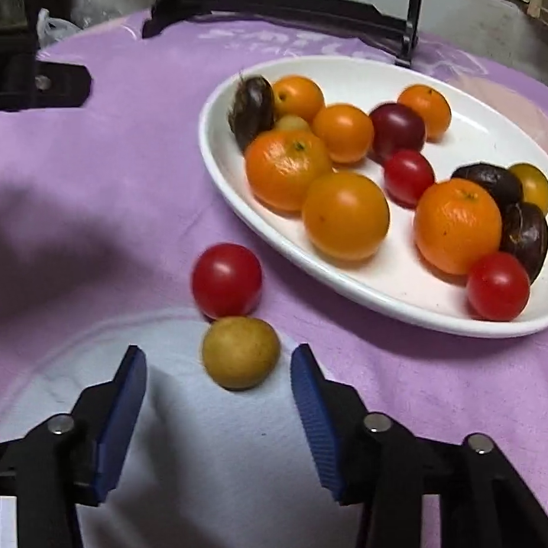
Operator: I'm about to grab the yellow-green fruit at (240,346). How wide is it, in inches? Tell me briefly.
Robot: Width-wise, the yellow-green fruit at (240,346) comes in at 1.1 inches.
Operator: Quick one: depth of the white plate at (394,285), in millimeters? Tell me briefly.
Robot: In camera coordinates, the white plate at (394,285) has a depth of 148 millimeters.
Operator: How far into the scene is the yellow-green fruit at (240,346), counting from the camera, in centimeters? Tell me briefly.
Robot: The camera sees the yellow-green fruit at (240,346) at a depth of 12.2 centimeters.
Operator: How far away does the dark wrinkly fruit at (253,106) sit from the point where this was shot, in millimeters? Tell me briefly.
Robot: From the lens, the dark wrinkly fruit at (253,106) is about 177 millimeters away.
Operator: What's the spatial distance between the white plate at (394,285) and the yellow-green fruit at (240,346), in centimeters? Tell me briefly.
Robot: Between the white plate at (394,285) and the yellow-green fruit at (240,346), the distance is 7.7 centimeters.
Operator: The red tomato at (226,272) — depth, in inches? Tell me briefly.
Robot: Along the camera's viewing axis, the red tomato at (226,272) is 5.4 inches out.
